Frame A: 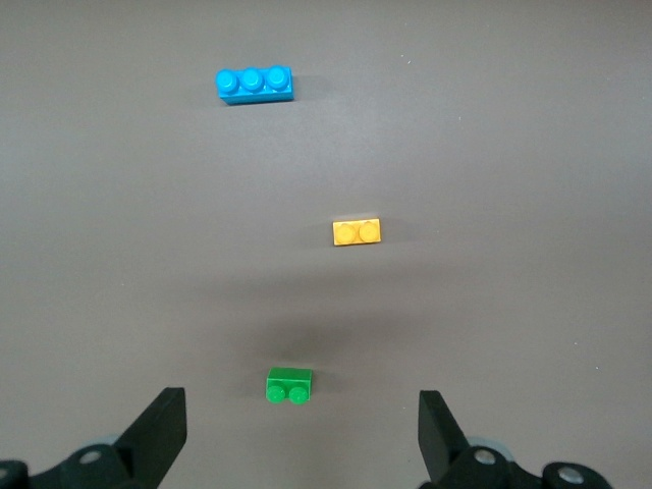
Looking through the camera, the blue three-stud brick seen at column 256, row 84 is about 48.6 cm away.
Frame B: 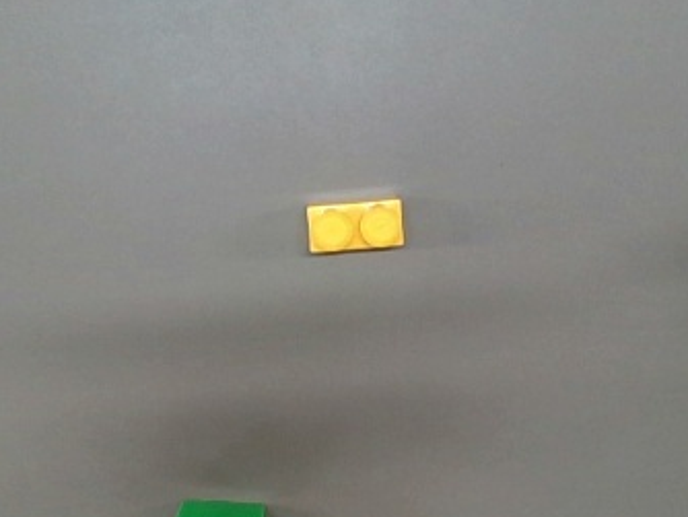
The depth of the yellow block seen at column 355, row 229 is 52.9 cm.
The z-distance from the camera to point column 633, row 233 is 58.0 cm.
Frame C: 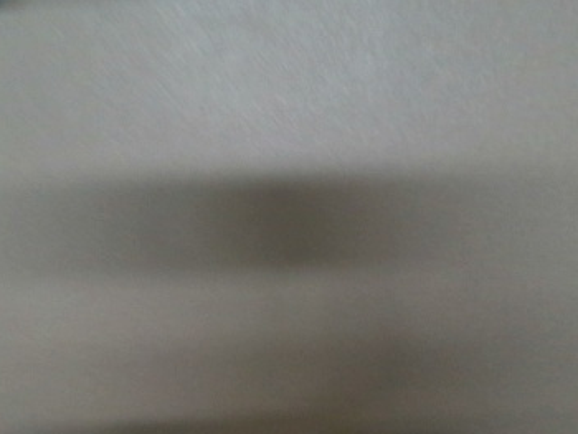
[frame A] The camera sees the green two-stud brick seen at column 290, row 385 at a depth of 56.0 cm.
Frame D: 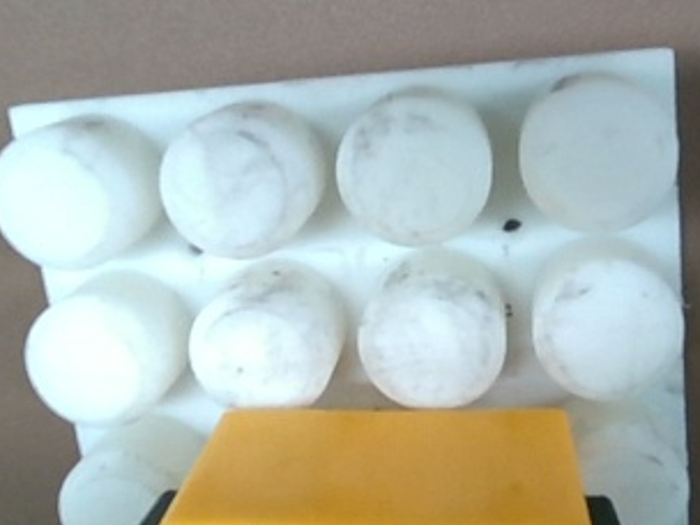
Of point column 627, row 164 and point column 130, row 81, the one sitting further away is point column 130, row 81.
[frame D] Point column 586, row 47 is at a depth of 16.2 cm.
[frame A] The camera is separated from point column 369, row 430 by 61.2 cm.
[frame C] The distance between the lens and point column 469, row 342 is 20.1 cm.
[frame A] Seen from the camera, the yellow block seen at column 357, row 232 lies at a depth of 52.9 cm.
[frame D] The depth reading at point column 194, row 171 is 16.0 cm.
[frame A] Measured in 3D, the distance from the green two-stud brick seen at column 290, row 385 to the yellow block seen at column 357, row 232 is 23.7 cm.
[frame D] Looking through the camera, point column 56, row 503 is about 21.4 cm away.
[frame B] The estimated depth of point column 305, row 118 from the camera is 55.5 cm.
